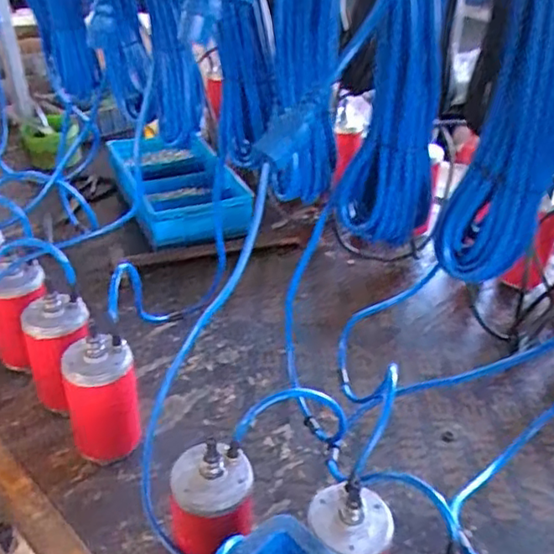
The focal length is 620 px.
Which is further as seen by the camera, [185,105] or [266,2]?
[185,105]

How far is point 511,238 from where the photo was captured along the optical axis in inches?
18.37

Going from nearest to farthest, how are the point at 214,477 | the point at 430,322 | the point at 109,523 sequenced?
the point at 214,477
the point at 109,523
the point at 430,322

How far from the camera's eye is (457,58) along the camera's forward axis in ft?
2.529

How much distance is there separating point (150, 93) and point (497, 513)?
0.613 m

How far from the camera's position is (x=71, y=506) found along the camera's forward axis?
0.692m

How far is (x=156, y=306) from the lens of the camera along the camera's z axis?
37.02 inches

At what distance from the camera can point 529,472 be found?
736mm

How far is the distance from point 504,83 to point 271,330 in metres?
0.571

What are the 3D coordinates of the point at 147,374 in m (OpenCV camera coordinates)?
(-0.179, 0.134, 0.851)

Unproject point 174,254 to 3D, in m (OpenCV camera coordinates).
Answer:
(-0.174, -0.039, 1.051)

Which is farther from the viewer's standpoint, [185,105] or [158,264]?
[158,264]

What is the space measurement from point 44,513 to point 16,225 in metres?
0.369

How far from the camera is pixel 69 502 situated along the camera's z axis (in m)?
0.697

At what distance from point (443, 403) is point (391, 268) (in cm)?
31.7

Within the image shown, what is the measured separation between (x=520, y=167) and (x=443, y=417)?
45.3cm

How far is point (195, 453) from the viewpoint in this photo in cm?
56.6

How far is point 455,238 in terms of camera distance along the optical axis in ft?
1.585

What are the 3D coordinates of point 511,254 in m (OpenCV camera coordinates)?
(0.184, -0.018, 0.479)

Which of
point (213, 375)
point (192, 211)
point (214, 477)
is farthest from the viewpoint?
point (192, 211)

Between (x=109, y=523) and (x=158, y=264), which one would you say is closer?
(x=109, y=523)

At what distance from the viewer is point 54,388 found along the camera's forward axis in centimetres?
75.4
